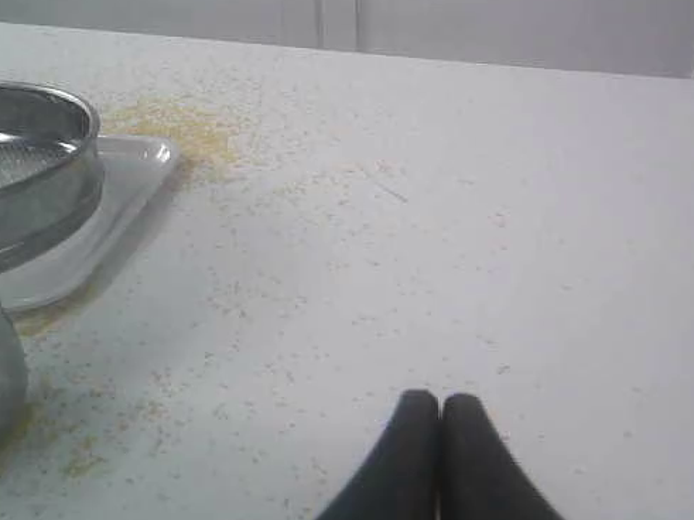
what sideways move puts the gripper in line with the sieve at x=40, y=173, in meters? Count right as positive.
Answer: -0.218
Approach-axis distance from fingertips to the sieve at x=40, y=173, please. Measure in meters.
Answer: 0.281
